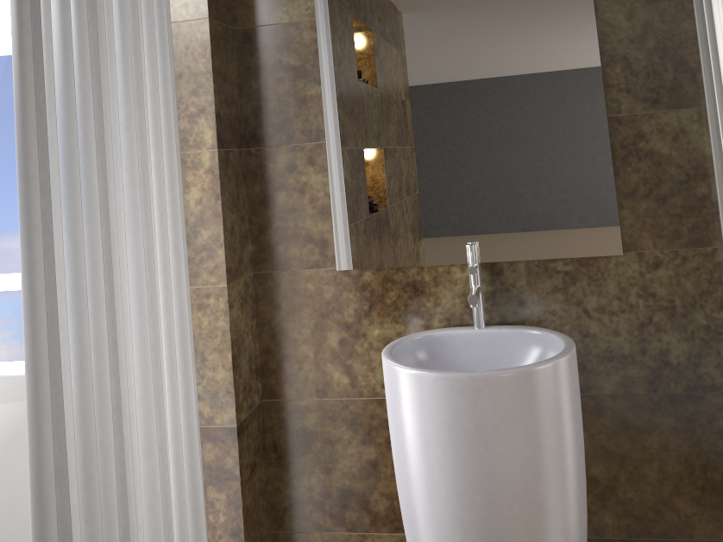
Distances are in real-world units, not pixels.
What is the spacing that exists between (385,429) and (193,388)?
2.27 feet

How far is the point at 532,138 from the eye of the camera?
1.99m

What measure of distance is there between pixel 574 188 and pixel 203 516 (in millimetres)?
1174

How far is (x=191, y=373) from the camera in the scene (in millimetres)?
1676

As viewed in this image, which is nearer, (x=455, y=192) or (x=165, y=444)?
(x=165, y=444)

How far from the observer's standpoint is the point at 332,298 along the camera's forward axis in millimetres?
2177

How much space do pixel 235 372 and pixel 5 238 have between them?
0.71m

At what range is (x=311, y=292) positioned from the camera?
7.17 ft

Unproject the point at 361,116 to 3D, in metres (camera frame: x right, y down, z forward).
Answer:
(0.00, -0.43, 2.07)

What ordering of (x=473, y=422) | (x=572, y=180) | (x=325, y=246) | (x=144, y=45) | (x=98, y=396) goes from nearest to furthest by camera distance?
(x=98, y=396), (x=144, y=45), (x=473, y=422), (x=572, y=180), (x=325, y=246)

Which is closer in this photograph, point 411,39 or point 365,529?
point 411,39

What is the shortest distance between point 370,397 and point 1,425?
0.98 m

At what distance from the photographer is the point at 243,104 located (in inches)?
84.3

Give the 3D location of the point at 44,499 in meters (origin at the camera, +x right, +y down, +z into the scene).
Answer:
(-0.46, 0.32, 1.20)

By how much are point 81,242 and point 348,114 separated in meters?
1.00

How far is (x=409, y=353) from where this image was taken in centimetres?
202

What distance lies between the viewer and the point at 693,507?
2.07 meters

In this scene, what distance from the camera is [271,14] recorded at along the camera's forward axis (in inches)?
81.9

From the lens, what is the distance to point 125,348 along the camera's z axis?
1448 mm

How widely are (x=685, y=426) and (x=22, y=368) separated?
5.62 feet

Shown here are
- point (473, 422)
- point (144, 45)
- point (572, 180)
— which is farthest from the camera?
point (572, 180)

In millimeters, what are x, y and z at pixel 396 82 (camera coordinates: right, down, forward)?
(99, -518, 2033)

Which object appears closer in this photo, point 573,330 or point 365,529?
point 573,330
